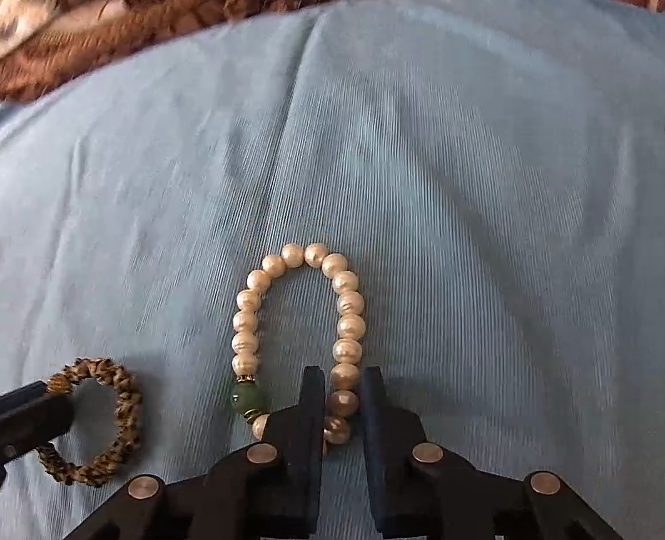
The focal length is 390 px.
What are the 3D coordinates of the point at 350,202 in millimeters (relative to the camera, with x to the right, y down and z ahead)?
(7, -29, 162)

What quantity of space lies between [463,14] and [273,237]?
24.3 cm

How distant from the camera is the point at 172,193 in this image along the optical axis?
0.189 meters

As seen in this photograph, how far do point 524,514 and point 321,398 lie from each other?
60 mm

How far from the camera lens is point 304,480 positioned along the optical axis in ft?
0.233

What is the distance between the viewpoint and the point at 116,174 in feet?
0.694

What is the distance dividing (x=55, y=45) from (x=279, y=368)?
1.582 ft

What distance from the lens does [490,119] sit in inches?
6.79

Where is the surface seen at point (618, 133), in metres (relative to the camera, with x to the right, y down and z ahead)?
(0.153, -0.075, 0.154)

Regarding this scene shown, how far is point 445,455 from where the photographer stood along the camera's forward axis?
77mm

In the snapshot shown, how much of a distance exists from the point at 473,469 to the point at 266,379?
8.0cm

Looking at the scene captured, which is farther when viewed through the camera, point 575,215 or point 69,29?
point 69,29

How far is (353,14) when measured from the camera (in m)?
0.269

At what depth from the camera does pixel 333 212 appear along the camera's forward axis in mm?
161

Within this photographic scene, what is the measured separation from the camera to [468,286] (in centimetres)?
13.2

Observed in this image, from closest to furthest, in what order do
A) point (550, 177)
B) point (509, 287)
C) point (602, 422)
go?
point (602, 422), point (509, 287), point (550, 177)

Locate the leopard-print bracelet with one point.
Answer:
(124, 437)

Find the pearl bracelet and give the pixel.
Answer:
(291, 284)

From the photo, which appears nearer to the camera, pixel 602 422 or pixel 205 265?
pixel 602 422
